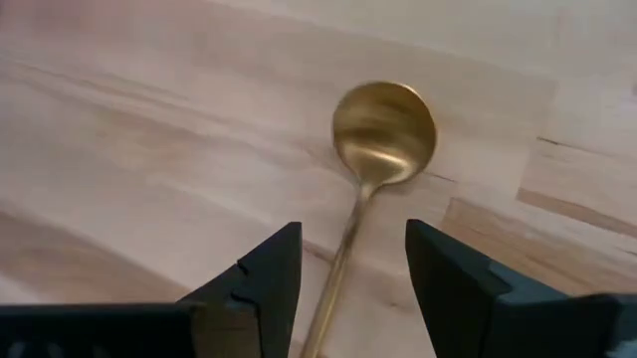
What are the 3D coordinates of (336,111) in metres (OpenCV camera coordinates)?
(0.005, -0.027, 0.127)

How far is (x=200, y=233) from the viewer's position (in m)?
0.16

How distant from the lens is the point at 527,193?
0.394 ft

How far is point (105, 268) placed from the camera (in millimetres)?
171

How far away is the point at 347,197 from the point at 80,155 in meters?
0.15

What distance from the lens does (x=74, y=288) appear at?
0.578 feet

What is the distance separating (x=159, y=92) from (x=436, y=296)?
0.516 feet

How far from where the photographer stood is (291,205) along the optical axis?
0.473 ft

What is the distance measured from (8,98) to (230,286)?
22.5cm

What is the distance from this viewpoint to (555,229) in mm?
117

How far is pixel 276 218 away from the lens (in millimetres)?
146

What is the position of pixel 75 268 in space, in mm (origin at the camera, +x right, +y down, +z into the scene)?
(-138, 49, 176)

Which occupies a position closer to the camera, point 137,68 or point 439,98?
point 439,98

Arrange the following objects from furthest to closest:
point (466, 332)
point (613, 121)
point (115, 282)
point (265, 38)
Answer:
point (115, 282), point (265, 38), point (613, 121), point (466, 332)

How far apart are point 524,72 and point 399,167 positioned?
0.193 ft

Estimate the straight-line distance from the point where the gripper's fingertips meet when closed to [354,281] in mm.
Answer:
37

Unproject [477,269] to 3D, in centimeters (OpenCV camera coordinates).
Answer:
(3.3, 2.0, 7.0)

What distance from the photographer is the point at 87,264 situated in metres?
0.17

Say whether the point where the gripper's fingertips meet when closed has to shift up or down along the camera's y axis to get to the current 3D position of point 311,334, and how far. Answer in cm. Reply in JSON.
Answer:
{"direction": "down", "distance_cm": 4.9}

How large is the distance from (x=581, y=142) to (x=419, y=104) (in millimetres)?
60

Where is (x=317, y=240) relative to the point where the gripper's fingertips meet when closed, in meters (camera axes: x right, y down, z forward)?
(-0.014, 0.008, 0.032)

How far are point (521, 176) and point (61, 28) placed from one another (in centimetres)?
24.6

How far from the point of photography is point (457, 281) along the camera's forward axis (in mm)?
71

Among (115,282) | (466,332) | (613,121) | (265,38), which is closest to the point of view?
(466,332)

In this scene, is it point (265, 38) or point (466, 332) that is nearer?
point (466, 332)

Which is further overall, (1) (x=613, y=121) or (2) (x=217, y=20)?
(2) (x=217, y=20)

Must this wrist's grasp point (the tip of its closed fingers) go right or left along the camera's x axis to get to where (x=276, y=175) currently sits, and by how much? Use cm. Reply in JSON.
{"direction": "left", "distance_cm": 3.3}
